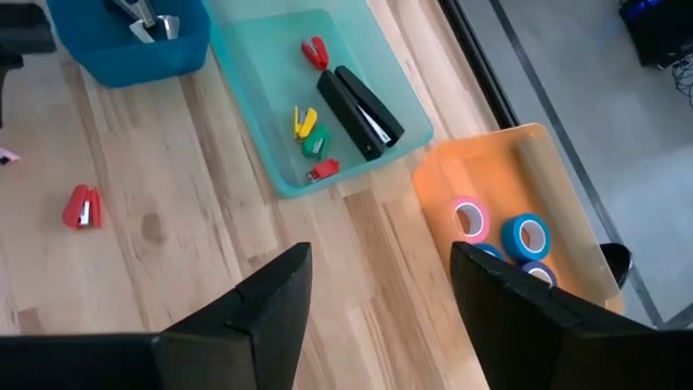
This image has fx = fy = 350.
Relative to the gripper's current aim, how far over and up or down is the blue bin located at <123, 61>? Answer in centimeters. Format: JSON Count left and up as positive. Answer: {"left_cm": 22.8, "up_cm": 6.0}
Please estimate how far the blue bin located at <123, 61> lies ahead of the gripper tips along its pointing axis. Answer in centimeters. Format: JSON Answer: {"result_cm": 25.9}
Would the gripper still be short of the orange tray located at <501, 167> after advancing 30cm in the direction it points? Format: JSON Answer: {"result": true}
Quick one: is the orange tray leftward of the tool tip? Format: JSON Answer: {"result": false}
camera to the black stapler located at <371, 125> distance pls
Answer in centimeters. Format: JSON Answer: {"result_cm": 42.6}
